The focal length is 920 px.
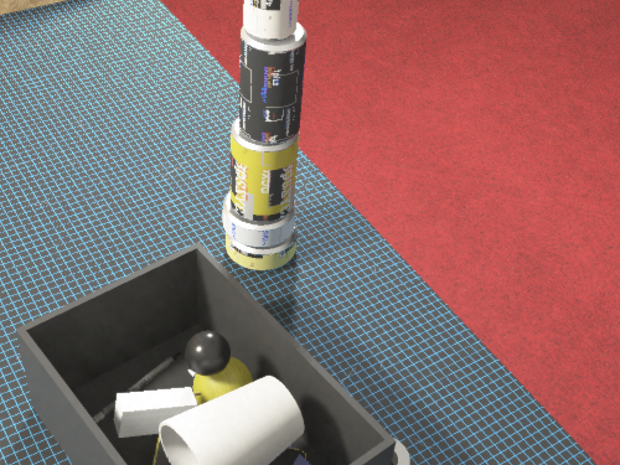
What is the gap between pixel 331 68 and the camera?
2921 millimetres

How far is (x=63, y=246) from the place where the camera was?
3.623ft

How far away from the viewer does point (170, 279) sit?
94.9cm

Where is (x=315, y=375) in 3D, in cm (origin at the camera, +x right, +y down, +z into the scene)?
(0.5, 13.1, 84.9)

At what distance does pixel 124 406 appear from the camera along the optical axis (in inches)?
33.07

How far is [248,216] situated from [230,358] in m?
0.219

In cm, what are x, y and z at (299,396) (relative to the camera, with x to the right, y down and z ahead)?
(-1.0, 15.8, 89.5)

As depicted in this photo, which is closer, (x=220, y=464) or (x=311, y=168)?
(x=220, y=464)

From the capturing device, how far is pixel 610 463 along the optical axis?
1919mm

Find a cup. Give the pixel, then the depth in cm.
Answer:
[231, 439], 78.3 cm

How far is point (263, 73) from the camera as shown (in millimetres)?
918

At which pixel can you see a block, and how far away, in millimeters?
[150, 409], 845 millimeters

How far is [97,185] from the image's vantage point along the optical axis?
1.187m

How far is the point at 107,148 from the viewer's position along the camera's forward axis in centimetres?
124.3

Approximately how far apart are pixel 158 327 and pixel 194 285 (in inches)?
2.31

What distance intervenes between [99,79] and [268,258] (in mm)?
456

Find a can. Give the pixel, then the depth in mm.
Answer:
(272, 87), 927 mm

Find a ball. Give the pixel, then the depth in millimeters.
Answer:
(207,354), 855 millimeters

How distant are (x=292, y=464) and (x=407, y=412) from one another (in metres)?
0.151
